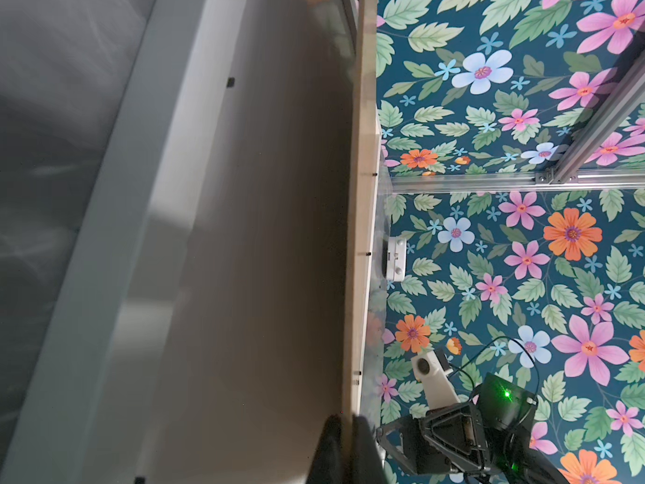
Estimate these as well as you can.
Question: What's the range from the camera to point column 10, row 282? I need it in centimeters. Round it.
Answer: 9cm.

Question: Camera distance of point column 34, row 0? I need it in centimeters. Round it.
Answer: About 9cm.

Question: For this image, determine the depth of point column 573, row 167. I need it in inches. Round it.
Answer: Somewhere near 24in.

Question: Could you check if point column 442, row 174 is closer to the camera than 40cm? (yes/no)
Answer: no

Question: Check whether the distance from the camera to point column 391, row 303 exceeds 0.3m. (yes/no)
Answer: yes

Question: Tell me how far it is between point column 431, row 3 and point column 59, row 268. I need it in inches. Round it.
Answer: It's about 18in.

